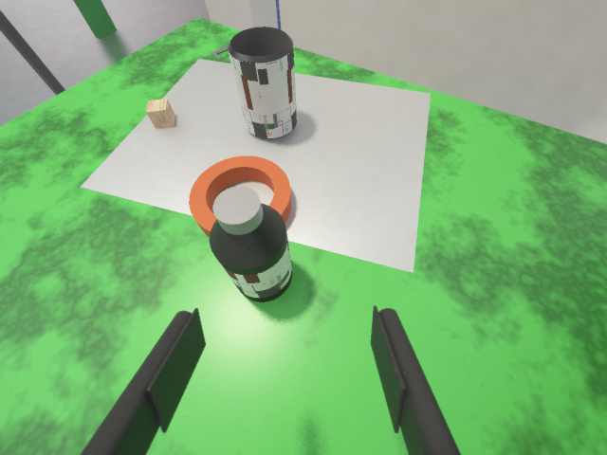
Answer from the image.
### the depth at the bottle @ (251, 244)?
181mm

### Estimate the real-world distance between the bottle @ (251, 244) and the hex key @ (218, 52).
477mm

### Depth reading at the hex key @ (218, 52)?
497mm

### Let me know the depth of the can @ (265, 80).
301mm

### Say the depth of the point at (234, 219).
165mm

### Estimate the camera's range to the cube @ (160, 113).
377mm

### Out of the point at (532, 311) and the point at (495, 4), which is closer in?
the point at (532, 311)

